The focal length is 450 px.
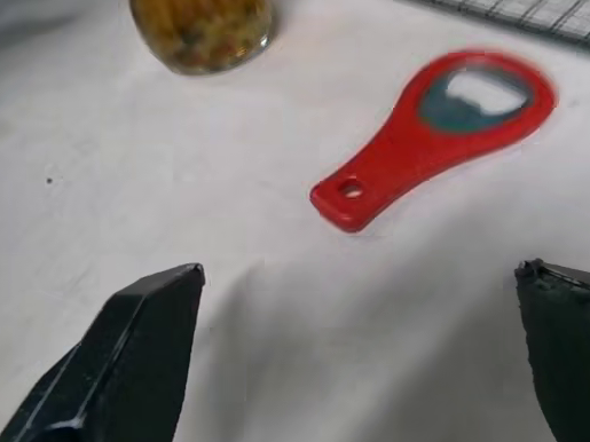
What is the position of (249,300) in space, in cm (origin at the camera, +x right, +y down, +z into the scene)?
(-1.3, 2.2, 12.6)

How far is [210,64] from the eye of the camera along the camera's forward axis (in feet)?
0.62

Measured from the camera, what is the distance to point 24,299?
0.14 metres

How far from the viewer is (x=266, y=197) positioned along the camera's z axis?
0.15 m

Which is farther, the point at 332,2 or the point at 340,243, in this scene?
the point at 332,2

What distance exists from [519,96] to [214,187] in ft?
0.35

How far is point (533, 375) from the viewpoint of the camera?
9.1 cm

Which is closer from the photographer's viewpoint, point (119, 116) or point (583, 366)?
point (583, 366)

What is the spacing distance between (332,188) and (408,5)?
107 mm

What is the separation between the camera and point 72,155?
0.586 ft

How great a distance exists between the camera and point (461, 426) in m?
0.09

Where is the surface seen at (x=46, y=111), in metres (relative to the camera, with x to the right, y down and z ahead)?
(-0.107, -0.047, 0.198)

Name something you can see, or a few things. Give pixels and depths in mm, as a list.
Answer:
- opener (434,132): 147 mm

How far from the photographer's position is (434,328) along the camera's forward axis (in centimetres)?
11.0

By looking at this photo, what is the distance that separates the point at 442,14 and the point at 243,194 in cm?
11.6

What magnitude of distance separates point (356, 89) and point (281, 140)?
36 millimetres

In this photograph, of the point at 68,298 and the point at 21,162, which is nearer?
the point at 68,298

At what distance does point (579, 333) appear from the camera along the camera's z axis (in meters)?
0.07
